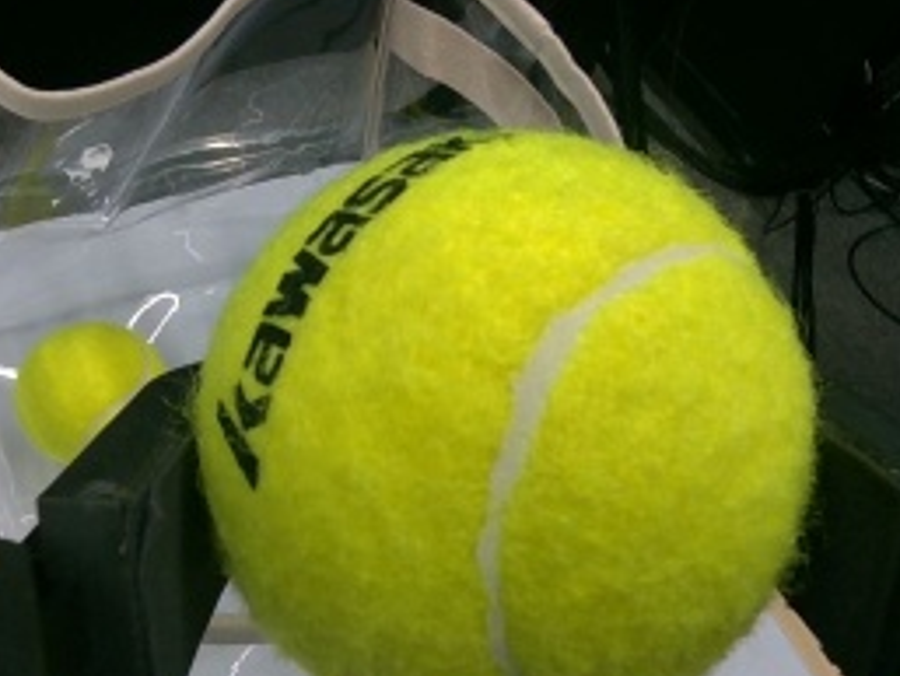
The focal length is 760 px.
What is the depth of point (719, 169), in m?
1.576
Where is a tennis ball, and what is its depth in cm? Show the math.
Location: (92, 362)
Opposite edges: (24, 429), (128, 329)
Span in pixels = √((128 - 24)² + (429 - 329)²) = 144 px
Real span ≈ 6.1 cm
Distance = focal length · real span / span in pixels = 760 · 6.1 / 144 = 32.2 cm
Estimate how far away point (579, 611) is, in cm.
6.2
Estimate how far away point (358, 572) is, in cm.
6.5
